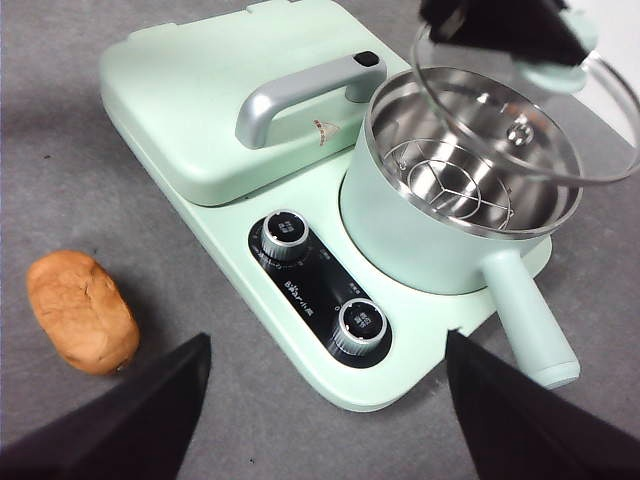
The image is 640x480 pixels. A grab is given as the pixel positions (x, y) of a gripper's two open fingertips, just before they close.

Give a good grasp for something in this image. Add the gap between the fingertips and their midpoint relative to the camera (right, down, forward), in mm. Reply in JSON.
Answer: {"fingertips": [[323, 307], [390, 355]], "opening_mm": 55, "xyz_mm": [19, 63, 306]}

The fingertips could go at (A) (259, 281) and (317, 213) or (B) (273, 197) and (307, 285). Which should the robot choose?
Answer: B

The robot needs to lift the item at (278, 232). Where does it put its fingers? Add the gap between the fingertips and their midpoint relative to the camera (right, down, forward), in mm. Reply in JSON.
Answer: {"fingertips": [[258, 202], [310, 281]], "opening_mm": 77, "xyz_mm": [-33, 2, 333]}

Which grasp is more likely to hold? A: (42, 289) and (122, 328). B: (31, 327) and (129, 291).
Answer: B

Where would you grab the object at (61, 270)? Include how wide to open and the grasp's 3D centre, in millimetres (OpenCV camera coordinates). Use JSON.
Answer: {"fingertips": [[32, 346], [138, 295]], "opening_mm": 71, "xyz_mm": [-166, 57, 314]}

